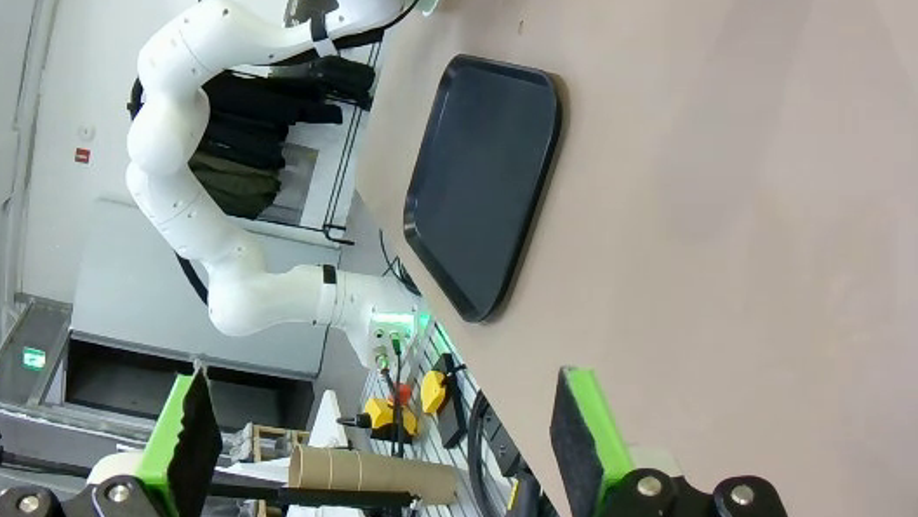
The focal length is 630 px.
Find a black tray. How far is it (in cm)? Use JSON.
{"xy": [491, 138], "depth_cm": 69.0}
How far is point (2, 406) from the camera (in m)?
3.415
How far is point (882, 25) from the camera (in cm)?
24.3
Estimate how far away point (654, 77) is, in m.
0.437
